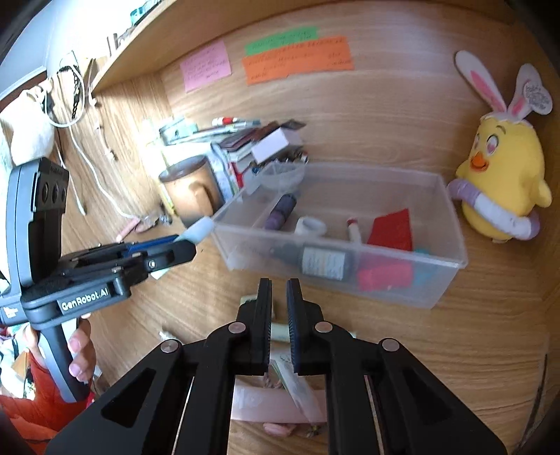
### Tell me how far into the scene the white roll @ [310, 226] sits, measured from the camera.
26.1 centimeters

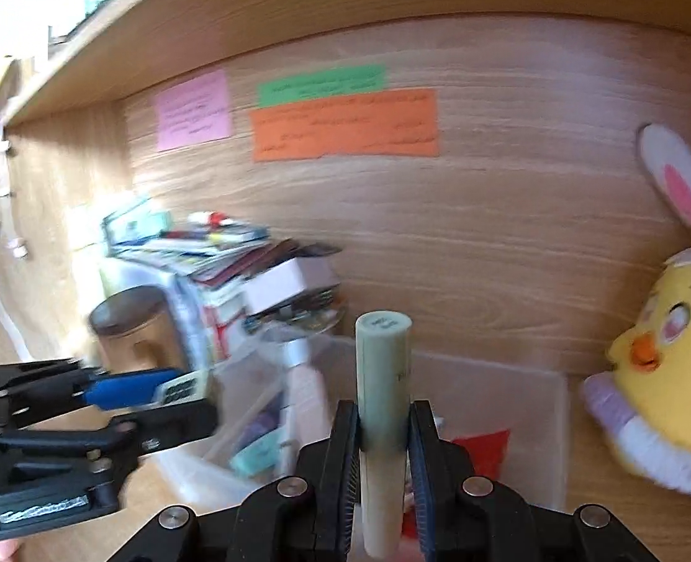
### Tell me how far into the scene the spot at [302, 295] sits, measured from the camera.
38.3 centimeters

